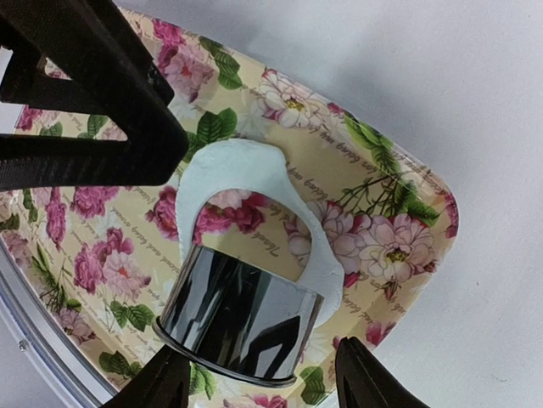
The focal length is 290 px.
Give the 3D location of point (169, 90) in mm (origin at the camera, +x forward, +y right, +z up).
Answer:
(111, -40, 48)

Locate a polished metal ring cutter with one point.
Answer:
(237, 314)

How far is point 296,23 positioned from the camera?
0.139 m

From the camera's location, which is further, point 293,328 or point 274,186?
point 274,186

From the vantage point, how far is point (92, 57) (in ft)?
0.144

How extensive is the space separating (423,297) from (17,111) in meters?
0.348

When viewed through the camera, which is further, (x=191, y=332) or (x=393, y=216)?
(x=393, y=216)

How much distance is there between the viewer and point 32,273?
17.8 centimetres

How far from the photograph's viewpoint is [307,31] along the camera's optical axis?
138 millimetres

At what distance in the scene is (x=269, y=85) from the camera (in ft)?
0.435

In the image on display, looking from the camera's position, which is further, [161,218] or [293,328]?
[161,218]

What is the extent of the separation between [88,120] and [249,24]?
4.79 inches

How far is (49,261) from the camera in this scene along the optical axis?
0.182 m

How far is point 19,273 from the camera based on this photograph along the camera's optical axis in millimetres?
185

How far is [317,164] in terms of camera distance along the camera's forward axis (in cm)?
13.5

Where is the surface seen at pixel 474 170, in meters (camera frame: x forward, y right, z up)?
(0.119, 0.104, 0.017)

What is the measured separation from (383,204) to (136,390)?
121 mm

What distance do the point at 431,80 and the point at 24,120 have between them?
0.292 metres
